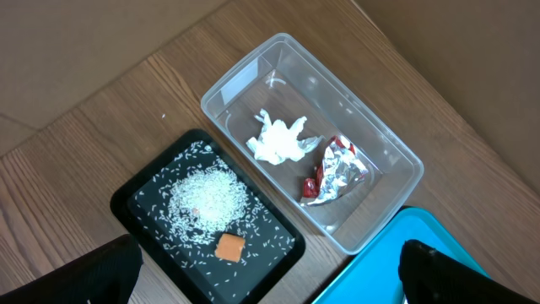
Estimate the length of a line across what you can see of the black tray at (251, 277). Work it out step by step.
Actual size: about 19.7 cm
Opposite edges: (162, 268), (254, 185)
Size in the image = sqrt((254 - 162)^2 + (268 - 185)^2) = 124 px
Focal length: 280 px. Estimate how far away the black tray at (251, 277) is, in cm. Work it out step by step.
Distance from the camera = focal length * actual size / size in the image = 280 * 19.7 / 124 = 44.5 cm
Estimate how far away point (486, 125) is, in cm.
52.7
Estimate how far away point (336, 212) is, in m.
0.48
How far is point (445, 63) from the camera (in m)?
0.51
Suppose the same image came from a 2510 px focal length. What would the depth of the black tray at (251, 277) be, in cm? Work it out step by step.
Distance from the camera = focal length * actual size / size in the image = 2510 * 19.7 / 124 = 398.8 cm
